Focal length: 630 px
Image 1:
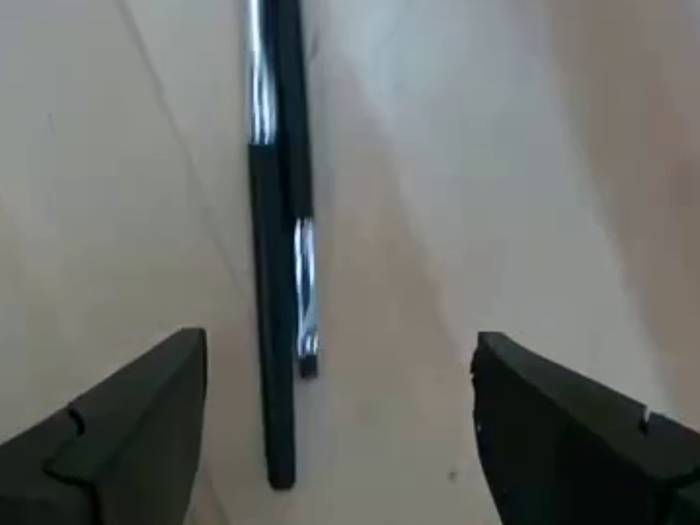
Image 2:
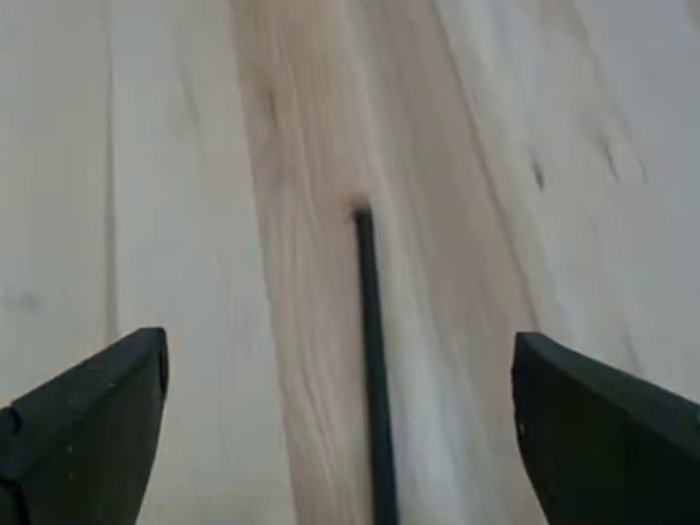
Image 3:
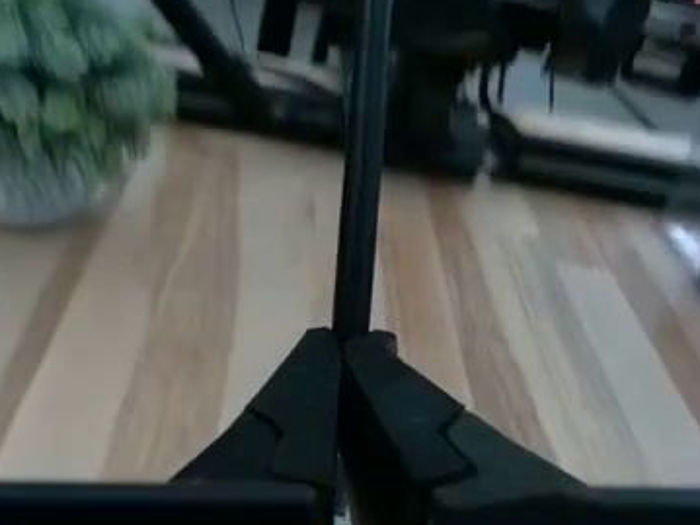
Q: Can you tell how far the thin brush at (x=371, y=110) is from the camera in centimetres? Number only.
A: 11.1
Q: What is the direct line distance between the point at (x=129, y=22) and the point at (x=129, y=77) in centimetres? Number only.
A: 3.5
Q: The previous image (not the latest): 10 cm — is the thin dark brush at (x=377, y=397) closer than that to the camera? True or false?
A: false
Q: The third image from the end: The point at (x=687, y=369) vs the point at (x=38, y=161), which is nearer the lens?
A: point at (x=38, y=161)
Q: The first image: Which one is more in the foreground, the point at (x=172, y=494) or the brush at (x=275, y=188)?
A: point at (x=172, y=494)
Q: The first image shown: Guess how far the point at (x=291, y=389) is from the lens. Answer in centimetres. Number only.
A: 15.5
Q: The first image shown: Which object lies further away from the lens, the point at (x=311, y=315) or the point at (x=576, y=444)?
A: point at (x=311, y=315)
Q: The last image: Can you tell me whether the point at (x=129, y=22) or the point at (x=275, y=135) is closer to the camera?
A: point at (x=129, y=22)
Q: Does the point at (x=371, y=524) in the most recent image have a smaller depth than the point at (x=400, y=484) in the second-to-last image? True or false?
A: true
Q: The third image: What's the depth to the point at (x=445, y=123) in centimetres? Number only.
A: 52.9
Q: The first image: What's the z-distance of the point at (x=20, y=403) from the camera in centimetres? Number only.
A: 14.6
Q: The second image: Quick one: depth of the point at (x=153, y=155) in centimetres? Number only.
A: 20.1
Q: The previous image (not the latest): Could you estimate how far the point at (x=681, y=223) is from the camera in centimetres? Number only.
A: 21.9
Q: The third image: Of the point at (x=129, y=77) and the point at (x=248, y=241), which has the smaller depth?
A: point at (x=129, y=77)
